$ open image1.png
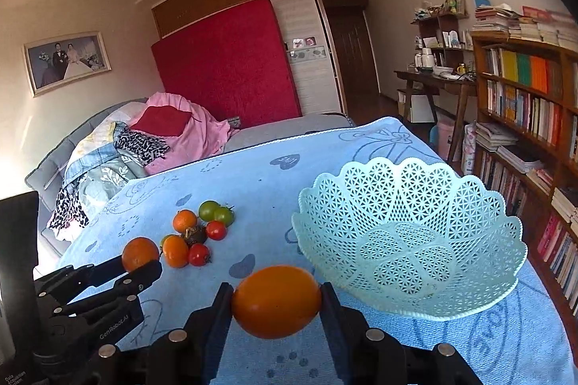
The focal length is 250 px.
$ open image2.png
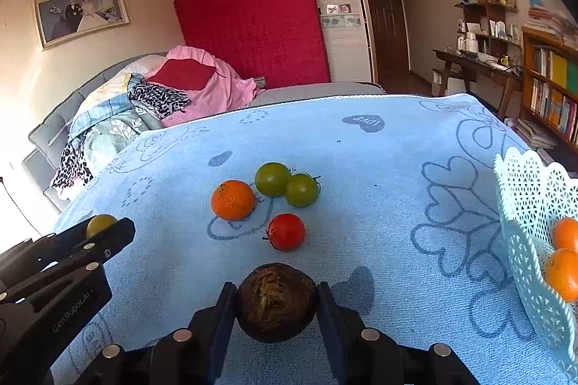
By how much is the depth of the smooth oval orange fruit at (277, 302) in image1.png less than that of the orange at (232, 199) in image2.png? 0.104 meters.
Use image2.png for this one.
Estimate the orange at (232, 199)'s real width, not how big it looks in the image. 0.039 meters.
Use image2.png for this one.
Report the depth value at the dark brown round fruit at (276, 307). 0.103 meters.
